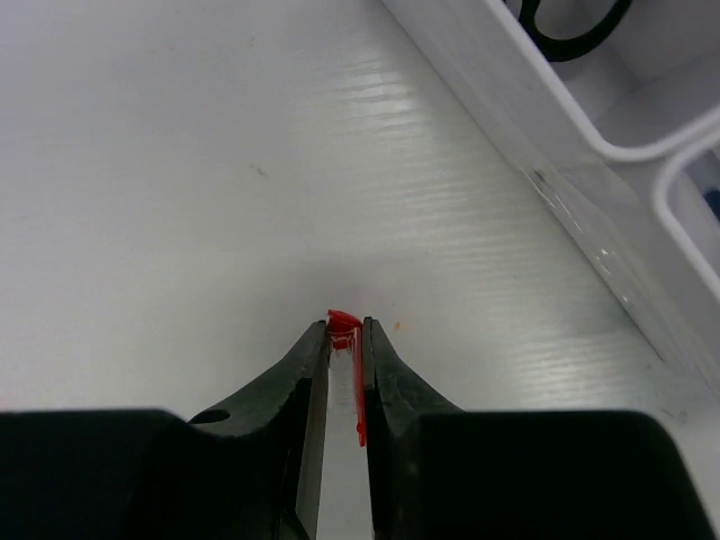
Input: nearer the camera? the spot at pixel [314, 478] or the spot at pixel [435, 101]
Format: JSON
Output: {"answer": "spot at pixel [314, 478]"}
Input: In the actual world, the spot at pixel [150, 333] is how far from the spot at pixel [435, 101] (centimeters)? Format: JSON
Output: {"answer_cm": 13.9}
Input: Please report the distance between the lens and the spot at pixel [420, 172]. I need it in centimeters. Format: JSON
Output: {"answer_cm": 15.6}
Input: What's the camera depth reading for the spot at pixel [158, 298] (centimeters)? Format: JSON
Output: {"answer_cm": 17.3}
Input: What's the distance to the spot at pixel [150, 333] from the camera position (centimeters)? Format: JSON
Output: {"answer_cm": 17.6}
